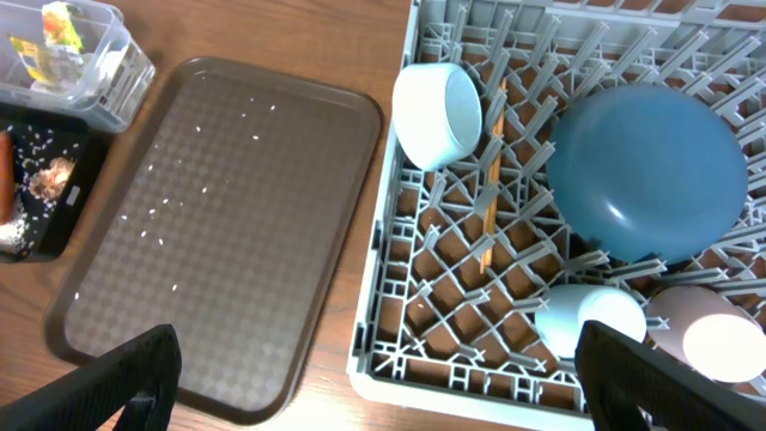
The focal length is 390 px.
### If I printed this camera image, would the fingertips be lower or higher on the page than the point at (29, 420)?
higher

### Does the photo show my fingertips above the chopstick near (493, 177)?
no

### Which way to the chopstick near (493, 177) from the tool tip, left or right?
right

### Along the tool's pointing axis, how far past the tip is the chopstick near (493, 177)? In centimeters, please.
35.8

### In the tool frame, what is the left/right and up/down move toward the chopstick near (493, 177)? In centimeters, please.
right 13.0; down 7.8

